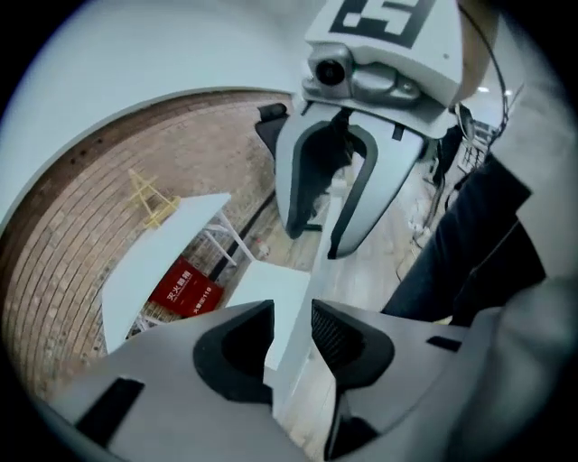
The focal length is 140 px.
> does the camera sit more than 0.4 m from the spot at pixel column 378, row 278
yes
